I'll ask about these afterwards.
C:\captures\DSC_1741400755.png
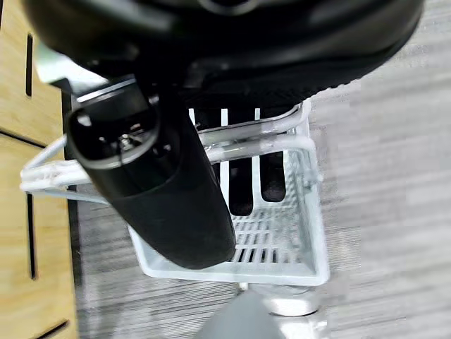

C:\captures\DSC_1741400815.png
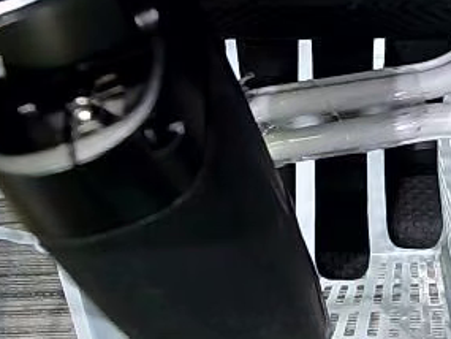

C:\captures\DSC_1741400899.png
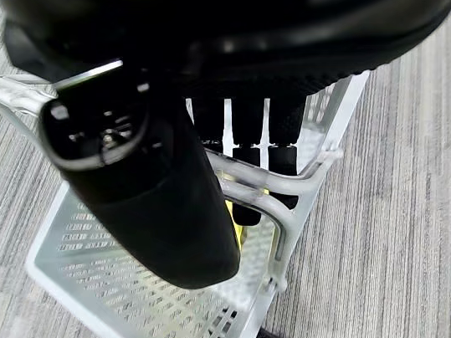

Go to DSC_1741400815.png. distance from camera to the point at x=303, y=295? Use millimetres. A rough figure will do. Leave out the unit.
79
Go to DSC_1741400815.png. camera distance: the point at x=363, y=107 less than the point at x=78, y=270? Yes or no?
no
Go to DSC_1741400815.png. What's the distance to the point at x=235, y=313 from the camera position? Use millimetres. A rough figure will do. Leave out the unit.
72
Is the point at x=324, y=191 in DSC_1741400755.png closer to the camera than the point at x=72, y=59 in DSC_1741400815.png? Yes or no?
no
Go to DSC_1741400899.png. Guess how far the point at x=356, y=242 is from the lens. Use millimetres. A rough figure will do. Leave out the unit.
571
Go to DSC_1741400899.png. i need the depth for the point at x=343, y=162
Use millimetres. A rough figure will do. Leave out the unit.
623
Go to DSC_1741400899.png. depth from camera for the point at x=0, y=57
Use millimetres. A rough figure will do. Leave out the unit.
773
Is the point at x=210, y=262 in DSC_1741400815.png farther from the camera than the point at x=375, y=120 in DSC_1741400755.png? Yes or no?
no
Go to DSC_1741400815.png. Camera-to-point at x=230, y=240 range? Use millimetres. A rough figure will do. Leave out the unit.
64
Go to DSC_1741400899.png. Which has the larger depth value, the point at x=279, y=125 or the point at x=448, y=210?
point at x=448, y=210
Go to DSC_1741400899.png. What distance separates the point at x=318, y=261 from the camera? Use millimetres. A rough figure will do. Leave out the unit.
563
